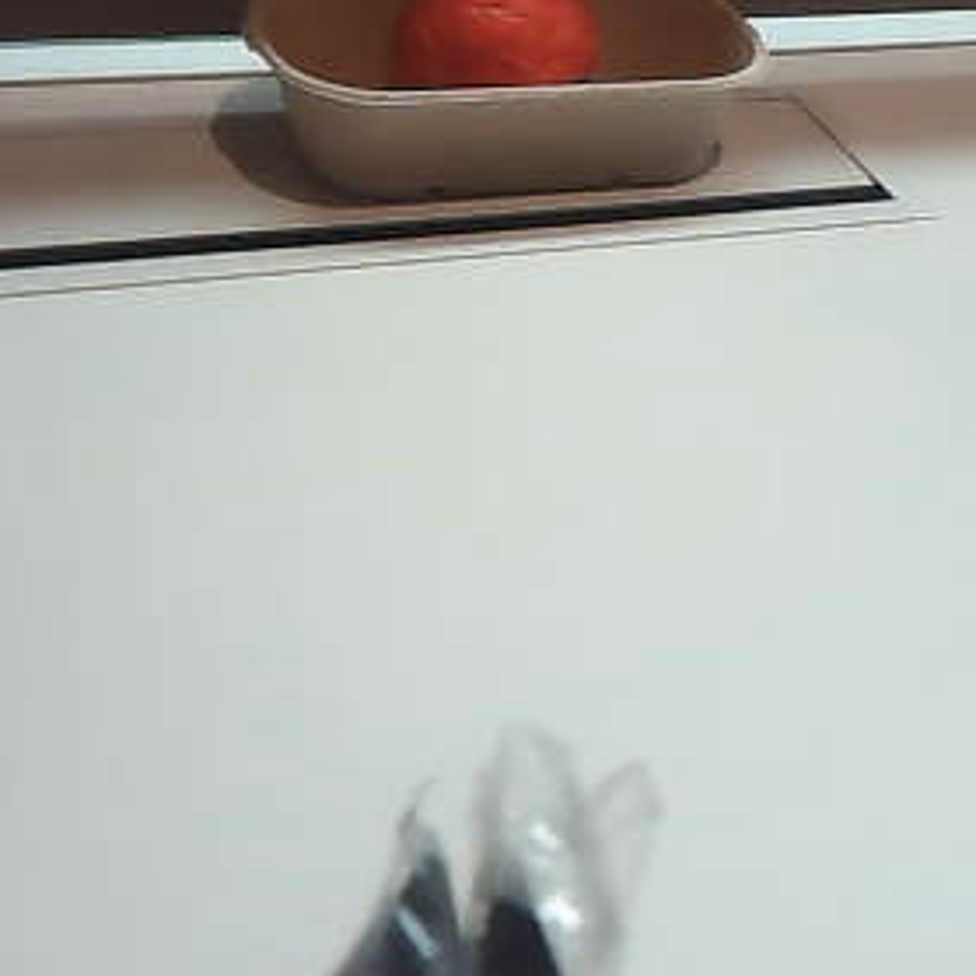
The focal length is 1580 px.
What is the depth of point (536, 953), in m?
0.315
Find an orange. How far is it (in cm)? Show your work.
Position in the image: (494, 19)
Edge pixels: (404, 17), (592, 17)
Span in the image = 592 - 404 = 188 px
Real span ≈ 6.8 cm
Distance = focal length * real span / span in the image = 1580 * 6.8 / 188 = 57.1 cm
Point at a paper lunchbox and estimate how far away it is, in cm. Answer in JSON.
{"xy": [505, 127], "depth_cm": 55.3}
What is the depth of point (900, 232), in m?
0.590
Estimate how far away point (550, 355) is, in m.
0.496
